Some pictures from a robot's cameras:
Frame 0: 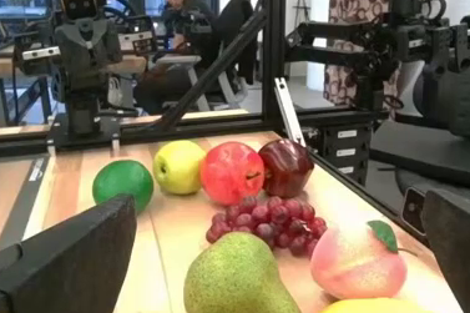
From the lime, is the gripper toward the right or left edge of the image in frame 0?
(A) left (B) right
B

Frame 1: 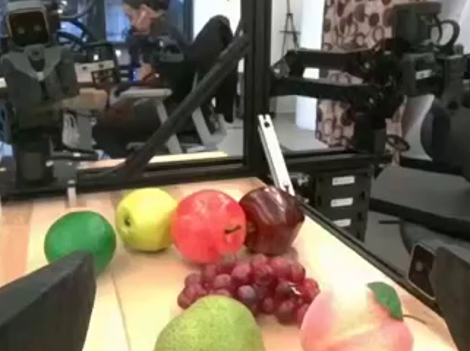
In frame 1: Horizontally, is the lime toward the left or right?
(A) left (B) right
A

